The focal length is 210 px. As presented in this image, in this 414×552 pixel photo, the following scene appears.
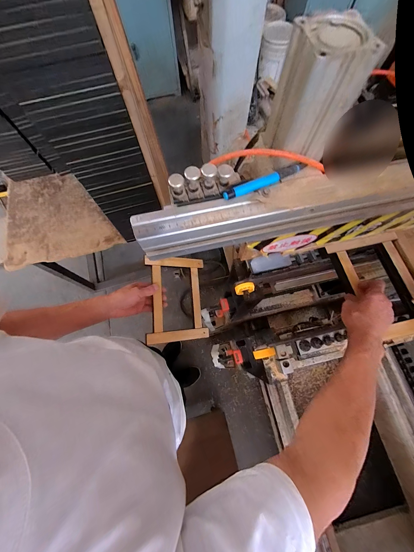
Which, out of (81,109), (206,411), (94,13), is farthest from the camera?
(206,411)

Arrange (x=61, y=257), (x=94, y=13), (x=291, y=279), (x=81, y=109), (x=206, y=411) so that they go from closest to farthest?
(x=94, y=13) → (x=81, y=109) → (x=291, y=279) → (x=61, y=257) → (x=206, y=411)

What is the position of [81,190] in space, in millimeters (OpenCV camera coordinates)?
(-617, -416, 1040)

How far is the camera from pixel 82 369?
261 mm

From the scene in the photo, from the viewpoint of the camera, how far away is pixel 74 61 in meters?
0.366

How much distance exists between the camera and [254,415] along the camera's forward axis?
1303 mm

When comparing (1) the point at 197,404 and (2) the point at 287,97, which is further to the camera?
(1) the point at 197,404

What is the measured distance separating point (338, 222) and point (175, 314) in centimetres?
131.5

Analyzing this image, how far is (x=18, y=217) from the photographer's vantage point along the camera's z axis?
1003 mm

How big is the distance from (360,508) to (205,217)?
6.271 ft

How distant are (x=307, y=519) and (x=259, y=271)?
16.10 inches

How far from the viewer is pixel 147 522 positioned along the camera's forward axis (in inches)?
6.40

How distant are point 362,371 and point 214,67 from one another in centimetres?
83.5

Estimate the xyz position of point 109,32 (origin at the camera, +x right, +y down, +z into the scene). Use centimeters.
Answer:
(-15.7, -39.3, 34.7)

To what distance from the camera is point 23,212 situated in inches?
40.63

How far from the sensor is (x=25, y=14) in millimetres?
310

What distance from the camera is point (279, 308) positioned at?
3.286 ft

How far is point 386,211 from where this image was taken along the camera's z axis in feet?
1.203

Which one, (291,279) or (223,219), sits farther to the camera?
(291,279)

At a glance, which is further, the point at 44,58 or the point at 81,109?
the point at 81,109

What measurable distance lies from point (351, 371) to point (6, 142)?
1447 mm

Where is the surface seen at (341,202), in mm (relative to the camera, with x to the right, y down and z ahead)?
(191, -104, 300)

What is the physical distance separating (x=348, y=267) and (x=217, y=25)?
69.2 centimetres
